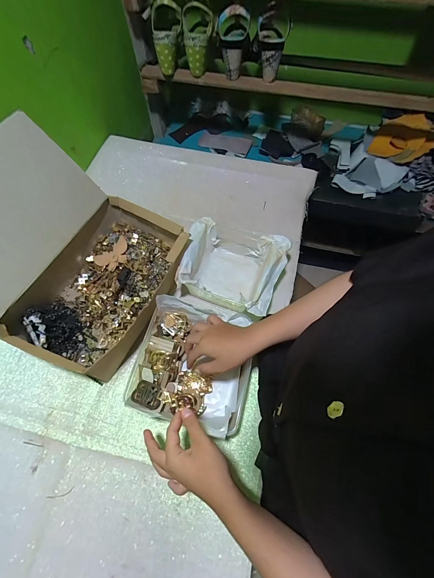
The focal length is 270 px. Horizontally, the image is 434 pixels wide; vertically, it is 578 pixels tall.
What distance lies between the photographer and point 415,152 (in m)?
0.822

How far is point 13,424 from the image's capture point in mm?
472

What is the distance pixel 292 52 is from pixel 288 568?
1.096 meters

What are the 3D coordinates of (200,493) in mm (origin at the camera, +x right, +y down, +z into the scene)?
(-20, 238, 307)

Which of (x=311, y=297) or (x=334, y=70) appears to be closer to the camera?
(x=311, y=297)

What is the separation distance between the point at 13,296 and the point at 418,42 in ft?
3.741

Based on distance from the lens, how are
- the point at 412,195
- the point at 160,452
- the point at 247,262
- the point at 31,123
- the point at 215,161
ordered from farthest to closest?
1. the point at 412,195
2. the point at 215,161
3. the point at 247,262
4. the point at 31,123
5. the point at 160,452

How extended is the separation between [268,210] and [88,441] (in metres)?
0.644

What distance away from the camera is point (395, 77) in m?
0.716

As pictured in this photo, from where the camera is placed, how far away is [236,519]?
0.933 ft

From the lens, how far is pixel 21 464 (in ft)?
1.460

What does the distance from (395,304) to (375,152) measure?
33.37 inches

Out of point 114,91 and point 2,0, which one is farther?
point 114,91

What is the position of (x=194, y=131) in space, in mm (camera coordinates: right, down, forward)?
(-83, -579, 1002)

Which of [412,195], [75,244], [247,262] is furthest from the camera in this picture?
[412,195]

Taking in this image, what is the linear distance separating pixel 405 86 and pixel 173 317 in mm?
859

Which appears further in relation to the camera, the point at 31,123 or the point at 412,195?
the point at 412,195

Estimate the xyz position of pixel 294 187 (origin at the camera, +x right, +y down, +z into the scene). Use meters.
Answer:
(0.204, -0.267, 0.716)

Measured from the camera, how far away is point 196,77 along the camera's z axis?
73.6 cm

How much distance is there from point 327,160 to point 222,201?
1.546 ft

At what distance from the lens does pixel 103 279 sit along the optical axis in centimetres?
58.1

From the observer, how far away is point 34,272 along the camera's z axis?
485 mm

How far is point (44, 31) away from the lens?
0.540 m
